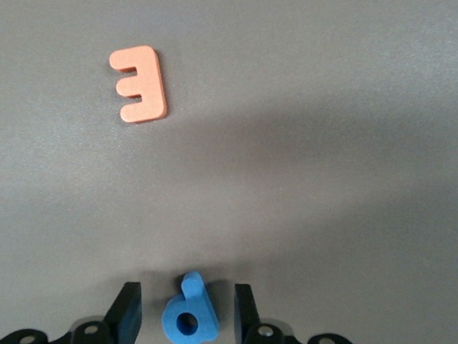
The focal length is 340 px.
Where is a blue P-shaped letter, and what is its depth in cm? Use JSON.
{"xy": [190, 324], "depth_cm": 17.0}
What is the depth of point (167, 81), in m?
0.157
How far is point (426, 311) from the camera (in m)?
0.164
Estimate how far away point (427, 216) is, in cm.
15.8
